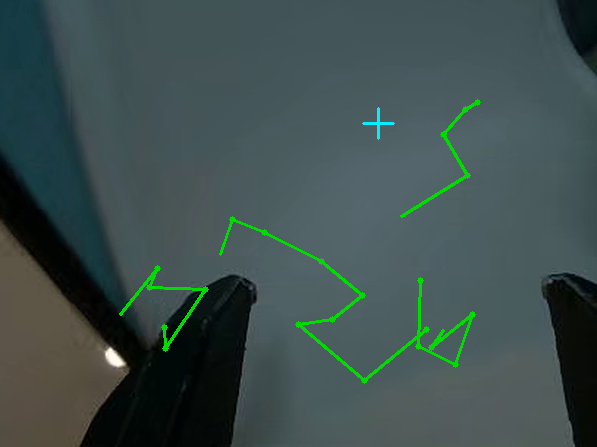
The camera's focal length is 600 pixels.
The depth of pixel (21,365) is 0.887 m.
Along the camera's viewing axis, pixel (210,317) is 0.089 m out.
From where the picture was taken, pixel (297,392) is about 0.356 m away.
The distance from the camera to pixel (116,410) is 0.078 m.
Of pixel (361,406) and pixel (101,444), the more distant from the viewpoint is pixel (361,406).
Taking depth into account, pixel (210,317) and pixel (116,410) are 0.018 m apart.
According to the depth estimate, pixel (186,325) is 0.088 m from the camera.
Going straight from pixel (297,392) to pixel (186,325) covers 0.281 m.
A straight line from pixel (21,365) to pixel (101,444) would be 0.911 m long.
